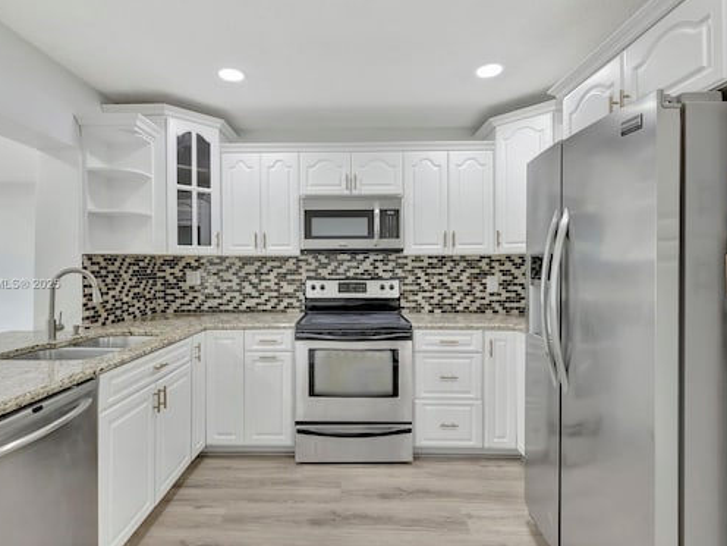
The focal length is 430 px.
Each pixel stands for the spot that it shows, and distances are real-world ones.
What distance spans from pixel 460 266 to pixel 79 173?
2.77 m

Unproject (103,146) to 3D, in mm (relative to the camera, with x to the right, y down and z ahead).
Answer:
(-1670, -809, 2691)

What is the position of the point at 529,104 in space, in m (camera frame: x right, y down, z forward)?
(1.16, -1.17, 3.12)

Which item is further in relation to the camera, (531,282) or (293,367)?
(293,367)

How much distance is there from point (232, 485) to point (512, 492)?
1.60m

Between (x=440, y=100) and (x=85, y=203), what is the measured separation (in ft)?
7.88

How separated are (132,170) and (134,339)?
3.57 ft

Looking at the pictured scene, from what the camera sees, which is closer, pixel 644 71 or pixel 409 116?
pixel 644 71

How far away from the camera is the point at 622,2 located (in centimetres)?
198

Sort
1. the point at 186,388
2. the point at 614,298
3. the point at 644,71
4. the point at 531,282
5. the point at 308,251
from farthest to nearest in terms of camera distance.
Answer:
the point at 308,251
the point at 186,388
the point at 531,282
the point at 644,71
the point at 614,298

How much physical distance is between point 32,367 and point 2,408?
1.49ft

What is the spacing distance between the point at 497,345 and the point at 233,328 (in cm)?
177

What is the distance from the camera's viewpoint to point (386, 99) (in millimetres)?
2947

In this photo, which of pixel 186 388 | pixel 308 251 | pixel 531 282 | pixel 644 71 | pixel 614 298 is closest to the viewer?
pixel 614 298

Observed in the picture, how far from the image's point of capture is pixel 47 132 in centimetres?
226

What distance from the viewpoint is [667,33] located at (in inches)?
59.8

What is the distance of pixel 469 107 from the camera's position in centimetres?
314

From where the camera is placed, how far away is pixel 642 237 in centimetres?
126

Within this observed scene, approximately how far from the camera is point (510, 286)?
352cm

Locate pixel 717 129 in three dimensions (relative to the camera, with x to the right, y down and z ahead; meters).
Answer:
(0.95, -0.38, 1.22)

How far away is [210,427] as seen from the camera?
2.82 m

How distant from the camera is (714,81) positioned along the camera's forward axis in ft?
4.23

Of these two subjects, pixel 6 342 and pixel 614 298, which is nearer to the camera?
pixel 614 298
